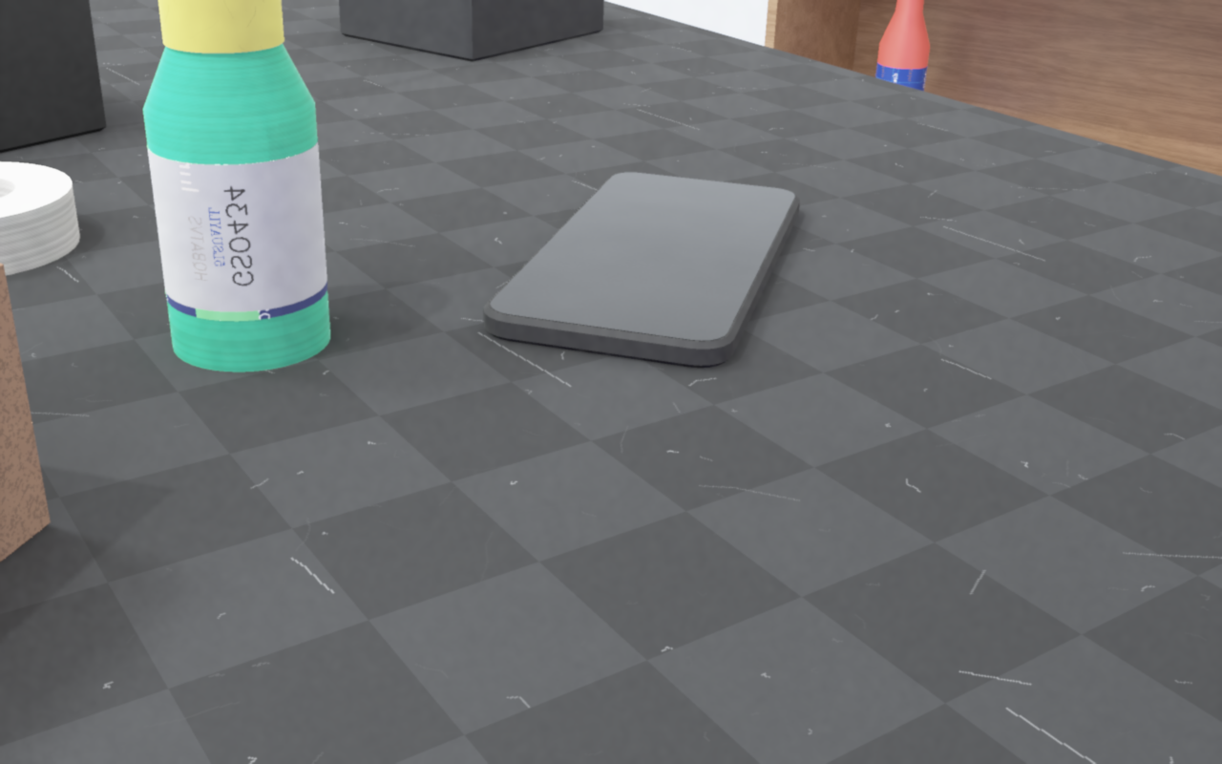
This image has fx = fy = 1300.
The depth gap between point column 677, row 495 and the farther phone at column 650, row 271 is eleven centimetres.
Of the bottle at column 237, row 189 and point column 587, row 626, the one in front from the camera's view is point column 587, row 626.
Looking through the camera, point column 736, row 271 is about forty-one centimetres away.
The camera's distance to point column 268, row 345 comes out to thirty-five centimetres.
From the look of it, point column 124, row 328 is thirty-eight centimetres from the camera.
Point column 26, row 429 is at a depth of twenty-seven centimetres.
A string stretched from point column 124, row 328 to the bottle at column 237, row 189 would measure seven centimetres.
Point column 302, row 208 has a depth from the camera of thirty-four centimetres.
